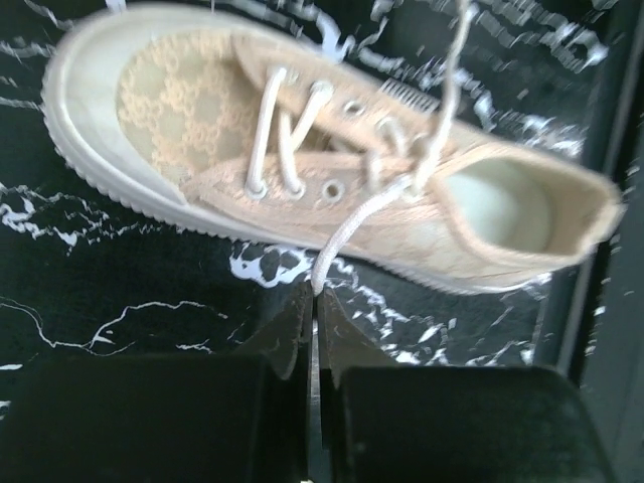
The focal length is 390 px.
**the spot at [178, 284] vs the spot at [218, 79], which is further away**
the spot at [178, 284]

